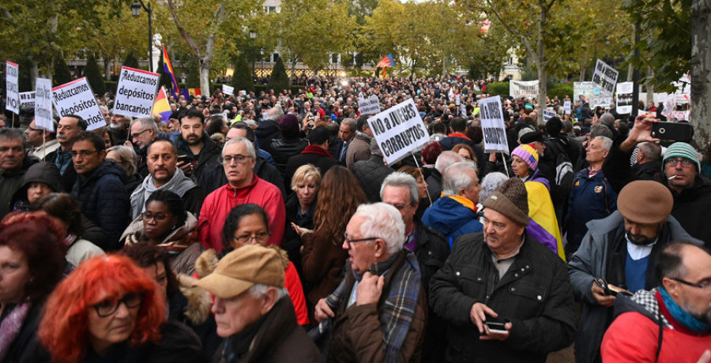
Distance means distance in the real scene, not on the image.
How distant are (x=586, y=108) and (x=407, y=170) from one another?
16.0m

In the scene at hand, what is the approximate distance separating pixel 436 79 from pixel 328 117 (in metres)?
45.3

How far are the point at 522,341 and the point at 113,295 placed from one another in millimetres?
2079

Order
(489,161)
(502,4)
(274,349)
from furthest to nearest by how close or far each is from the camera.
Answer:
(502,4), (489,161), (274,349)

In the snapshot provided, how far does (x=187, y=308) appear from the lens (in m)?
3.09

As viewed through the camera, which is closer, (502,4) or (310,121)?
(310,121)

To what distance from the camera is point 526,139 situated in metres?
7.34

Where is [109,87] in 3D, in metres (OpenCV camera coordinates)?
(-18.30, -6.96, 44.47)

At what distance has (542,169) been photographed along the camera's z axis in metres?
7.46

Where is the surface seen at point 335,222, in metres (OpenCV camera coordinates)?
(-0.14, 0.28, 4.13)

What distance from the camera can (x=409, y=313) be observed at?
3203 mm

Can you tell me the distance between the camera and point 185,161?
638cm

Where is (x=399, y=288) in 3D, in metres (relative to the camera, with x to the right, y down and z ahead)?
(0.24, 0.58, 3.26)

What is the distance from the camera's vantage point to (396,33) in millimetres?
64312

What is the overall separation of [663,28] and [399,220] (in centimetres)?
587

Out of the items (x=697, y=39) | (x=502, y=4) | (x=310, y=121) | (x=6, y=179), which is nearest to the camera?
(x=6, y=179)

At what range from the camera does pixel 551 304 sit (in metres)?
3.33

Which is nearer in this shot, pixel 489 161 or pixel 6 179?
pixel 6 179

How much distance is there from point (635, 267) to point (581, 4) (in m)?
13.4

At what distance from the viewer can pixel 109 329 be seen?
2.39m

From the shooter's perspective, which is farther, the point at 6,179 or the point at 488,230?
the point at 6,179

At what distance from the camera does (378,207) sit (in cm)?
336

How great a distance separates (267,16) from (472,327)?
5123 cm
